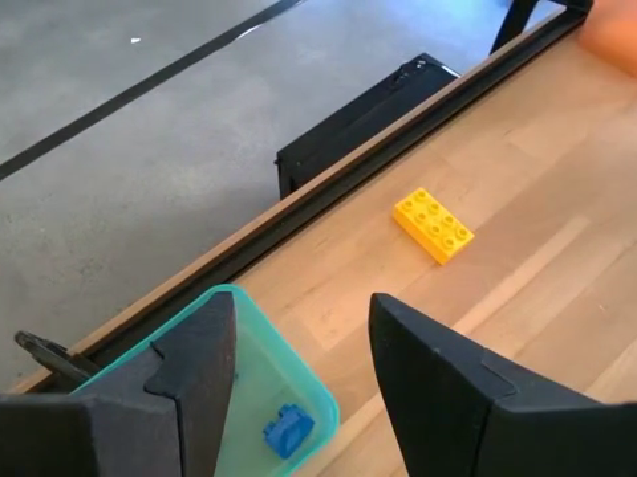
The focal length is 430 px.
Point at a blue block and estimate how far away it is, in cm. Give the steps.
Position in the image: (287, 428)
Opposite edges: (272, 449), (303, 411)
Size in the image = √((303 − 272)² + (449 − 411)²) = 49 px
Real size ≈ 3.2 cm
Depth = focal length × real size ÷ size in the image = 430 × 3.2 ÷ 49 = 28.1 cm
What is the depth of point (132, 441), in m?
0.046
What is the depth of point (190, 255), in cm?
129.6
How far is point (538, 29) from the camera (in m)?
0.490
